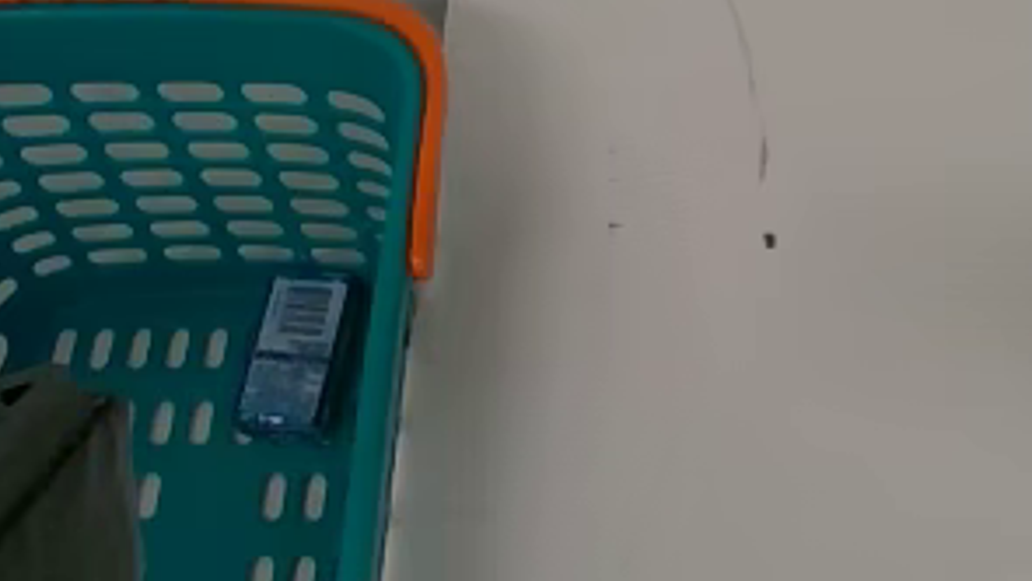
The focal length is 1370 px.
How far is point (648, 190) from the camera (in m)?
0.511
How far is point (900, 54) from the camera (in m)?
0.540
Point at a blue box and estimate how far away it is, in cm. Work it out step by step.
Location: (295, 358)
Opposite edges: (283, 435), (322, 279)
Size in pixels = sqrt((322 - 283)^2 + (435 - 279)^2) = 161 px
Real size ≈ 7.4 cm
Depth = focal length * real size / size in pixels = 1370 * 7.4 / 161 = 63.0 cm
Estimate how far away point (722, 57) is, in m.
0.539
